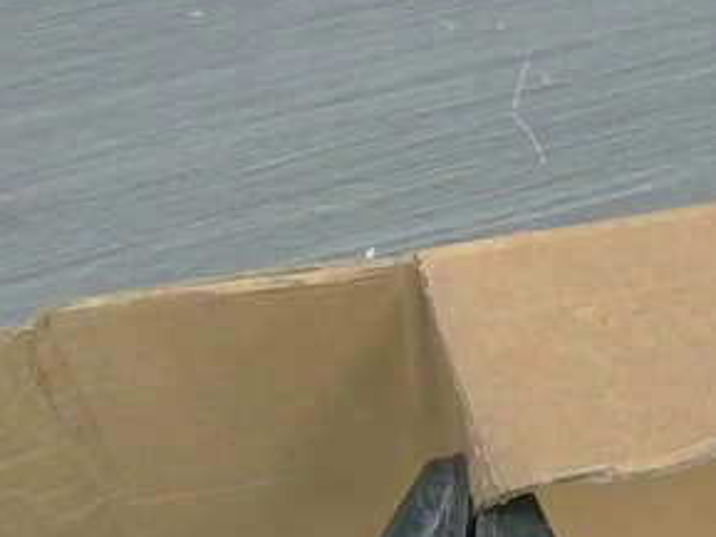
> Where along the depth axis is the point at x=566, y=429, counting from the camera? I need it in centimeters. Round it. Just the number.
13
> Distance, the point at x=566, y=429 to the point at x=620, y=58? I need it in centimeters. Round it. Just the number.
32
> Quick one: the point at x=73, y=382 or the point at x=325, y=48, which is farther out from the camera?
point at x=325, y=48
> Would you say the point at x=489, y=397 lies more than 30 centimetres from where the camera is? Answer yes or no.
no
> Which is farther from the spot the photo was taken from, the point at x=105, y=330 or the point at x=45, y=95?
point at x=45, y=95
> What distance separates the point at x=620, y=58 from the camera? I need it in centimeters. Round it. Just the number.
41
